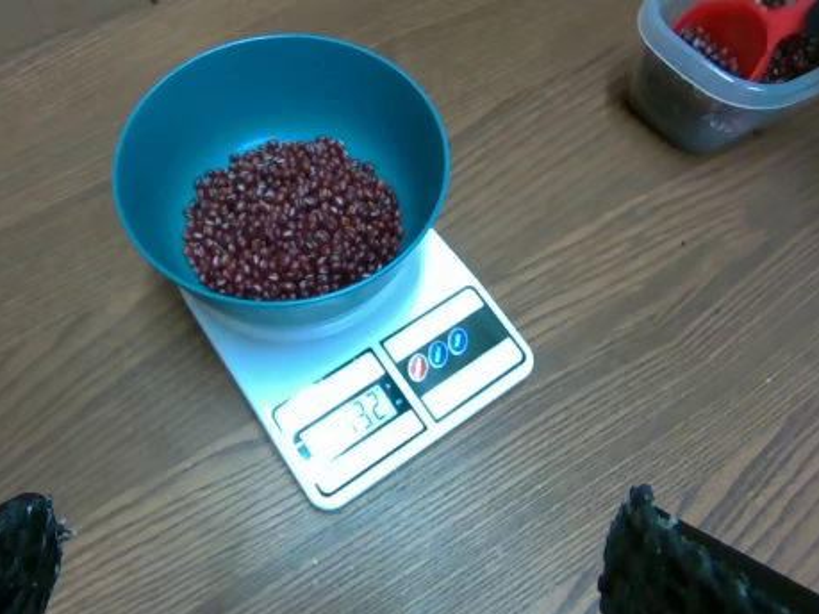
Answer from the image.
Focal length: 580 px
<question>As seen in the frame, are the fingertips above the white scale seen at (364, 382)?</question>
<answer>No.</answer>
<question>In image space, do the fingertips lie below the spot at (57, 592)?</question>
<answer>No.</answer>
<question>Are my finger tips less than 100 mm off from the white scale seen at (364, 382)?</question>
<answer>no</answer>
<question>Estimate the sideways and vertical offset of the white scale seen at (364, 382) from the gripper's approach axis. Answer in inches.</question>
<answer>It's 0.5 in to the right and 4.0 in down in the gripper's frame.</answer>
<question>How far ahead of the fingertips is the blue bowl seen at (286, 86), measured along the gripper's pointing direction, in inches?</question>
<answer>Close to 11.8 in.</answer>
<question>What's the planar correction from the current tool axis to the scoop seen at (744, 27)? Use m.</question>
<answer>To center the scoop seen at (744, 27) on the tool axis, the gripper moves 0.255 m to the right and 0.080 m up.</answer>
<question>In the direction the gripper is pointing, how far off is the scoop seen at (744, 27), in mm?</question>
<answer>337 mm in the pointing direction.</answer>
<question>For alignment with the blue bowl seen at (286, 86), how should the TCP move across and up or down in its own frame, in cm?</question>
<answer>The in-plane displacement from the gripper axis to the blue bowl seen at (286, 86) amounts to 3.2 cm to the left and 4.7 cm up.</answer>
